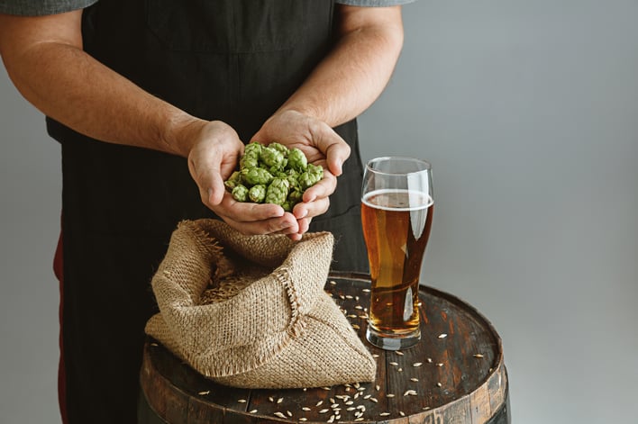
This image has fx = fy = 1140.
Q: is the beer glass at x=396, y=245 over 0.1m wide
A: No
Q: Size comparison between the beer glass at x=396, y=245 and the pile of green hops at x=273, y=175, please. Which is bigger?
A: The beer glass
